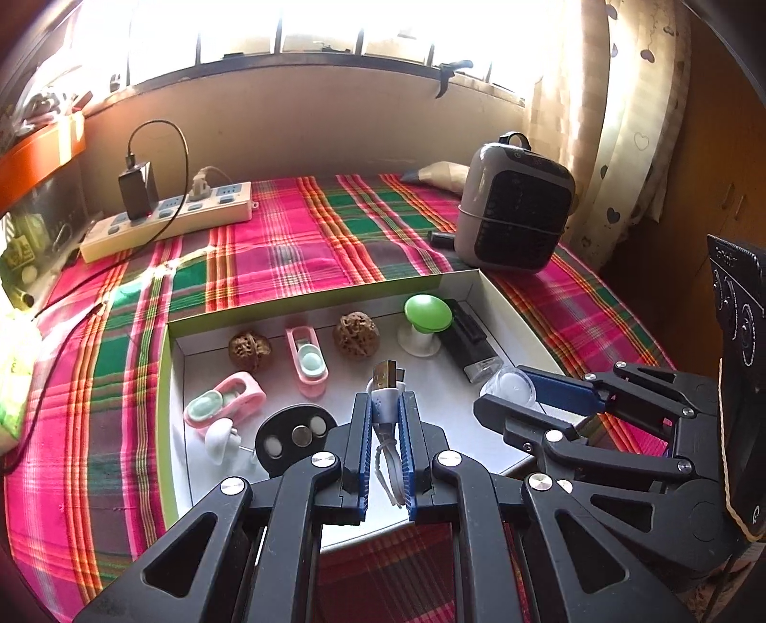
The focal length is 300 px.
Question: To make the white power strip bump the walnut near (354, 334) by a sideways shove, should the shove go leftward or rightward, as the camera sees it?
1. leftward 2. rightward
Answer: 2

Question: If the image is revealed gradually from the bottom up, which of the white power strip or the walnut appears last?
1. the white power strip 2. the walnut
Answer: 1

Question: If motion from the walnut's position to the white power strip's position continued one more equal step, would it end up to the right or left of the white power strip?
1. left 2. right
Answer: 1

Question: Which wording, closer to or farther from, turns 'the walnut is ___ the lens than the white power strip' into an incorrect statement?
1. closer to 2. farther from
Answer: 2

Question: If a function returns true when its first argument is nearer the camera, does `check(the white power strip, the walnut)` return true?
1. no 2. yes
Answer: 1

